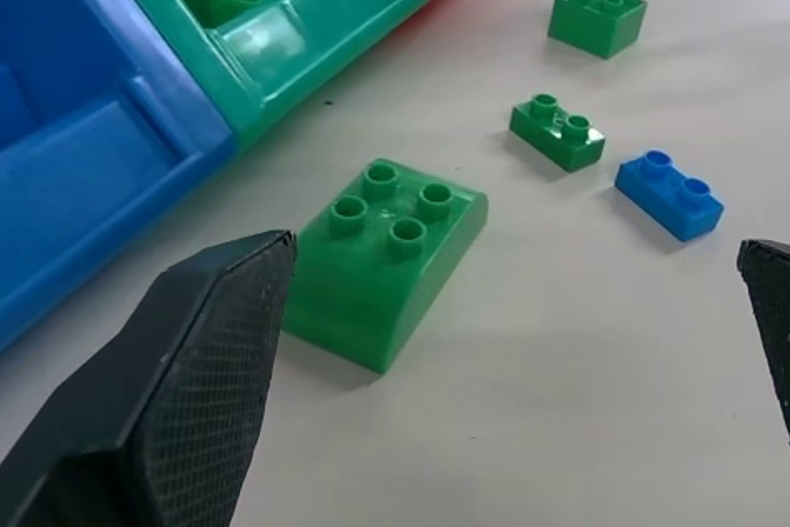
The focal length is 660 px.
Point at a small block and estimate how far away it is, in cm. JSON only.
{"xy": [679, 200], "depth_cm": 19.7}
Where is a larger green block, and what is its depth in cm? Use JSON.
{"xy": [382, 250], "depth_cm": 15.4}
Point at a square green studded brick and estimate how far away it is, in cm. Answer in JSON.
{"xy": [557, 130], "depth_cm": 22.2}
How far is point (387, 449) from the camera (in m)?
0.133
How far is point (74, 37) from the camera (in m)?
0.143
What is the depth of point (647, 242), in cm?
19.3
